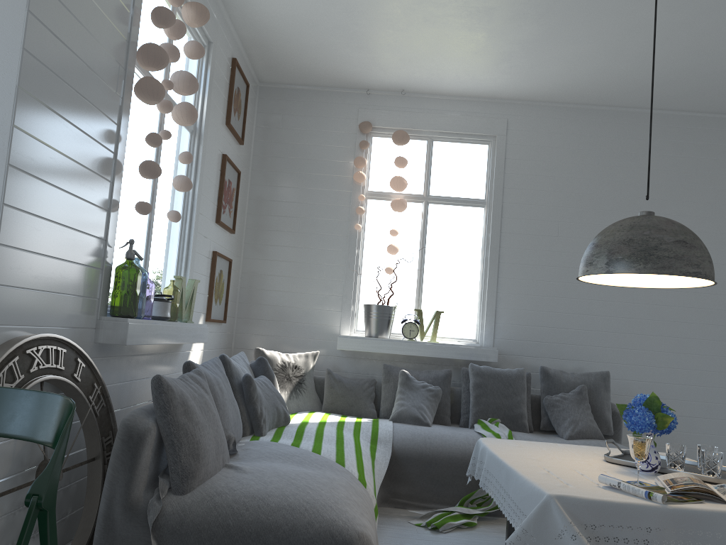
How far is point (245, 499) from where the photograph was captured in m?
2.62

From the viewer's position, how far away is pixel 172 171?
4256 millimetres

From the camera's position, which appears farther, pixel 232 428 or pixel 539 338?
pixel 539 338

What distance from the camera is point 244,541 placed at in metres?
2.48

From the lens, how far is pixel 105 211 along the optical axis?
3148mm

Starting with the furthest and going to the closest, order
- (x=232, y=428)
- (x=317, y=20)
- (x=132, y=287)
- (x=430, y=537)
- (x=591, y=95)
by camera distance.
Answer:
(x=132, y=287) > (x=591, y=95) > (x=317, y=20) > (x=430, y=537) > (x=232, y=428)

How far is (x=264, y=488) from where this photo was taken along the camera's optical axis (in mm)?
2724

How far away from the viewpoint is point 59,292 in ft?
9.04

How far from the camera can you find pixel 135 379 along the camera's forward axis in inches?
146

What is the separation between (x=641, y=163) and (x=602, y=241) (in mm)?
3836

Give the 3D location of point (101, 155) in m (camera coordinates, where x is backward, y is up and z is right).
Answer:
(-3.05, 0.63, -1.27)

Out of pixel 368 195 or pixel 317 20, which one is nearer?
pixel 317 20

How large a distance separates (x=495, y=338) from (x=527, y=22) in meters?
2.83

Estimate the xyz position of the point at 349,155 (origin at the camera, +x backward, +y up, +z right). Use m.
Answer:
(-6.26, 1.27, -0.14)

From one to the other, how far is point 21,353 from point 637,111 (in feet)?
19.3

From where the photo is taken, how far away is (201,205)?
4751 mm

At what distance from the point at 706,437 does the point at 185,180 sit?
17.2 ft

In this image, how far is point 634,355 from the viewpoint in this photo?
19.8 ft

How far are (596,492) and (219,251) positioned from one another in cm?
381

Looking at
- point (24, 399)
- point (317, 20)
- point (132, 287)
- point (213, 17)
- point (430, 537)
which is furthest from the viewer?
point (132, 287)

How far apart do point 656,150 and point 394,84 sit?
2.65 meters

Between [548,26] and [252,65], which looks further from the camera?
[252,65]

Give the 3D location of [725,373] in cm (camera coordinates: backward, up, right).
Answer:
(-599, -85, 346)
